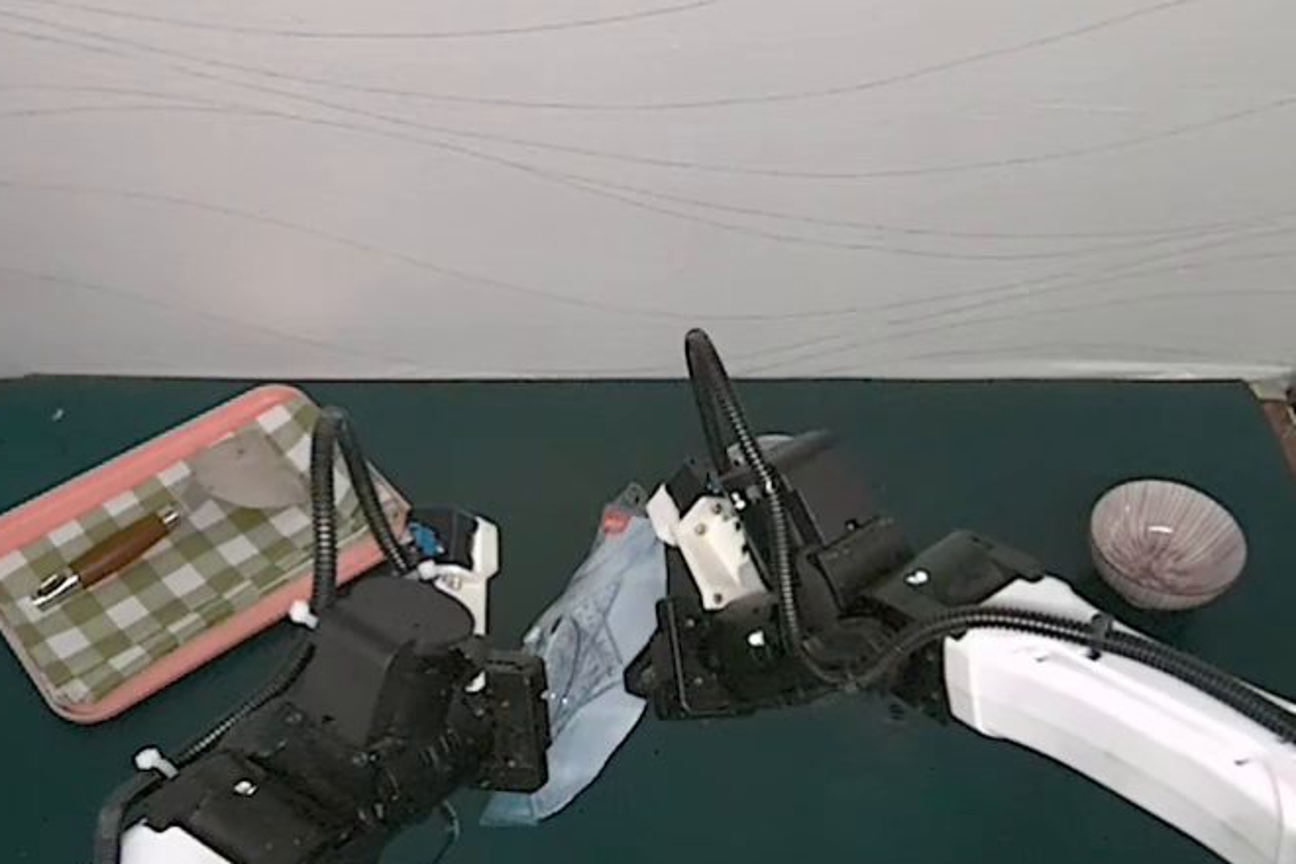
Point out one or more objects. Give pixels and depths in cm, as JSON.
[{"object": "wooden handled spatula", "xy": [244, 466], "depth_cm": 115.7}, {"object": "striped ceramic bowl", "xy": [1163, 544], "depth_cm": 111.6}]
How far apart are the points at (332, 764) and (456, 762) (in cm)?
8.9
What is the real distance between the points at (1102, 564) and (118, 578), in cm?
74.3
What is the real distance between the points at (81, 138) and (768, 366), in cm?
58.2
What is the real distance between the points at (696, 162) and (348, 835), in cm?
66.8
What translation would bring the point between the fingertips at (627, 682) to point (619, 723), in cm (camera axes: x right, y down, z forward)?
-0.5, 2.4, -1.1
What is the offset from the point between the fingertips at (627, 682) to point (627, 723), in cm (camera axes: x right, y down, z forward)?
-0.1, 2.2, -2.4
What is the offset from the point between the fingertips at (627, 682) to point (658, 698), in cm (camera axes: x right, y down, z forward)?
1.4, -0.2, -9.5
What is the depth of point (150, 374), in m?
1.239
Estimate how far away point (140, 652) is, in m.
1.054
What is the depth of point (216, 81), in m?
1.042
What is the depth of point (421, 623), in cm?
63.0
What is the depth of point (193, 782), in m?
0.600
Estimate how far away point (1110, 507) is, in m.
1.106
